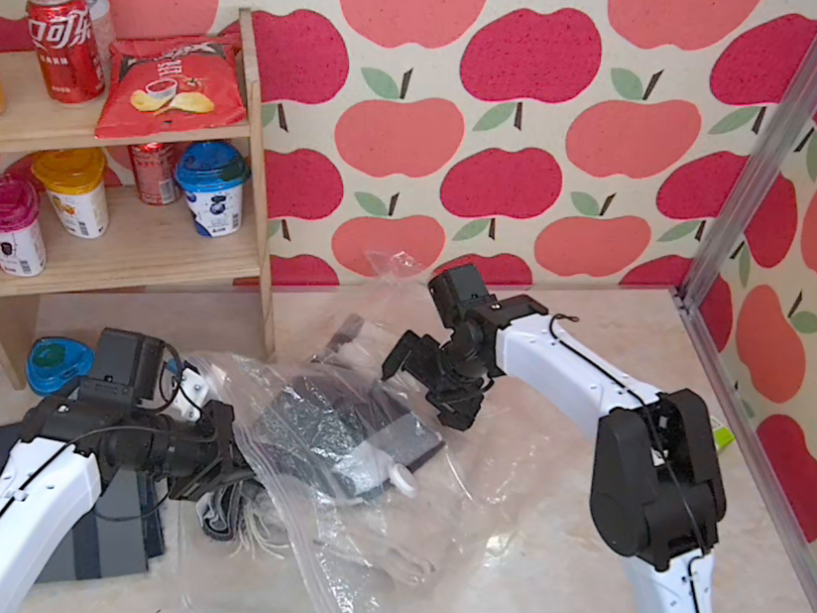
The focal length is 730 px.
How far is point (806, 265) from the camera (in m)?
1.002
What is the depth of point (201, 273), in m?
0.974
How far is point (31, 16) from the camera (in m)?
0.751
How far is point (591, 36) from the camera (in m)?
0.950
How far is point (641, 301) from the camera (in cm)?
122.5
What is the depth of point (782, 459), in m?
1.072
